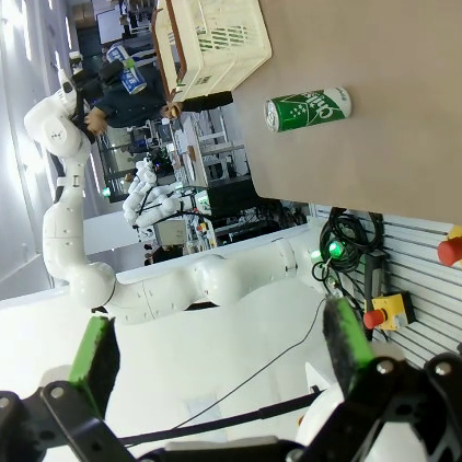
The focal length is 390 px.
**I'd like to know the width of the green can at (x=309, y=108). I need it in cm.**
Roughly 5.1 cm.

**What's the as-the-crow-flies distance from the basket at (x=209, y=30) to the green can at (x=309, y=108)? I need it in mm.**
Roughly 347 mm.

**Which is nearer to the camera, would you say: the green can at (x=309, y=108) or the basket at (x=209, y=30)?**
The green can is closer to the camera.

